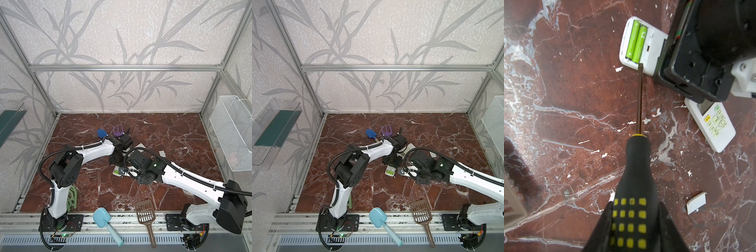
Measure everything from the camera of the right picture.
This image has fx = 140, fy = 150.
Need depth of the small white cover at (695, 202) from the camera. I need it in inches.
11.6 in
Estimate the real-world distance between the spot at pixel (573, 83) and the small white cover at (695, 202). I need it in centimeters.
31.2 cm
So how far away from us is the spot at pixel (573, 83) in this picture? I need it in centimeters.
18.3 cm
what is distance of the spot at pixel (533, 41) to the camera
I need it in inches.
6.4 in
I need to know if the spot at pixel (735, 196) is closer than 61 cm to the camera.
yes
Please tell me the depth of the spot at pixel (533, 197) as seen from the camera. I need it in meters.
0.192 m
